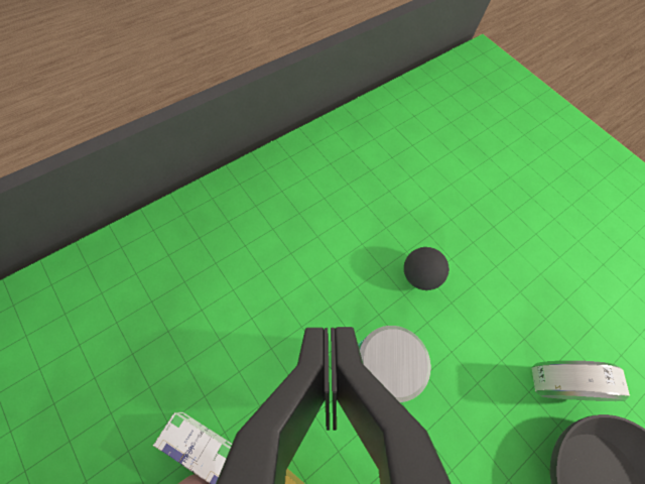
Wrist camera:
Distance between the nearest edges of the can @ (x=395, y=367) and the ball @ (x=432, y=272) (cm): 8
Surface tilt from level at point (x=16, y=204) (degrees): 90
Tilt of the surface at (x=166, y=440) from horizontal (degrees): 0
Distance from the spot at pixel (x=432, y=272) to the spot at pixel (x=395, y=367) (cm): 15
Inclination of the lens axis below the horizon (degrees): 65
